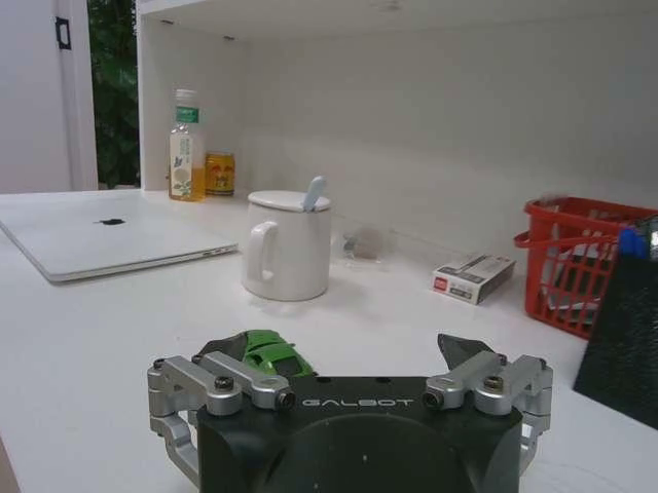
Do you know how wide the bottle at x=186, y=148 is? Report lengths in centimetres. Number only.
6.2

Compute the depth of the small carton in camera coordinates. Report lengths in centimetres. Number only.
45.6

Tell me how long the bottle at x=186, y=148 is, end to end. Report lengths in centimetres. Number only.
20.3

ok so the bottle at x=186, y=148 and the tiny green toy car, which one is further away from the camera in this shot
bottle

